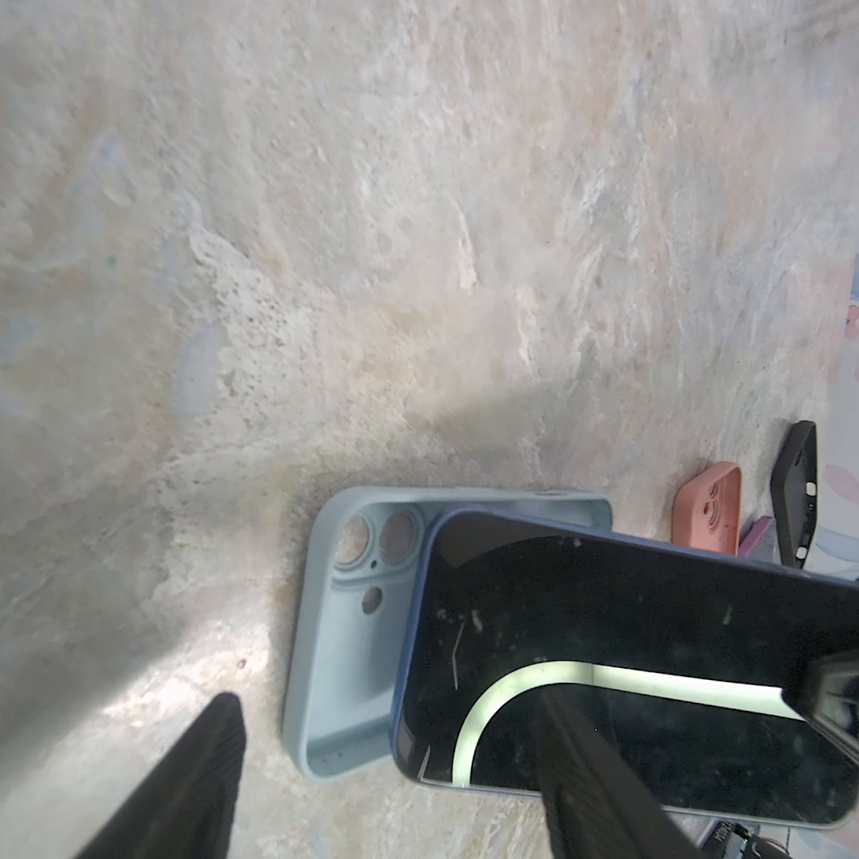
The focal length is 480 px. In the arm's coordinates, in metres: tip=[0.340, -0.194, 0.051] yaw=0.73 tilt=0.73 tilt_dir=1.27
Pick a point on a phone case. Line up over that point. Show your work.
Phone case: at (361, 559)
Where the gripper would land: (294, 635)
Error right in the picture ≈ 0.022 m
Error up in the picture ≈ 0.014 m
Picture right, in the arm's axes = (cos(yaw), sin(yaw)) = (cos(0.73), sin(0.73)) = (0.745, 0.667)
Picture up, in the arm's axes = (-sin(yaw), cos(yaw)) = (-0.667, 0.745)
Move = error right × picture right + error up × picture up = 0.022 × (0.745, 0.667) + 0.014 × (-0.667, 0.745) = (0.007, 0.025) m
Target = tip + move = (0.340, -0.194) + (0.007, 0.025) = (0.347, -0.169) m
Distance to move = √(0.007² + 0.025²) = 0.026 m
Lined up before the move (within 0.02 m)? 0.026 ≥ 0.02, so no
